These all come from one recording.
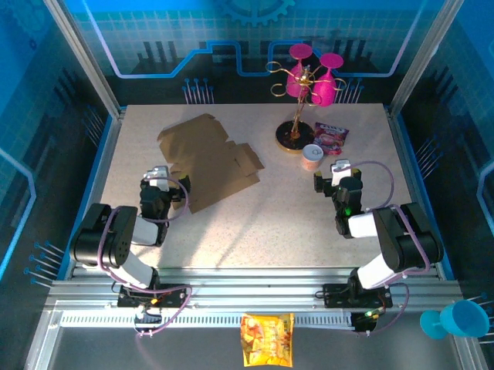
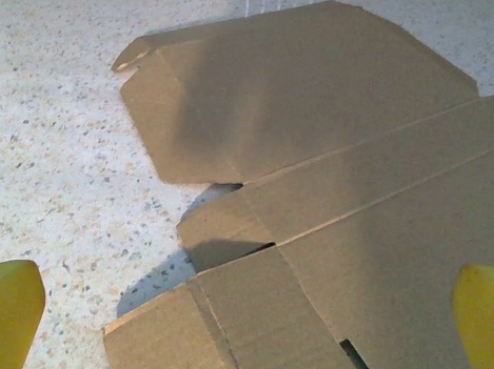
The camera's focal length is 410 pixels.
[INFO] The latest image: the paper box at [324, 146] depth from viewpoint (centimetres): 24.5
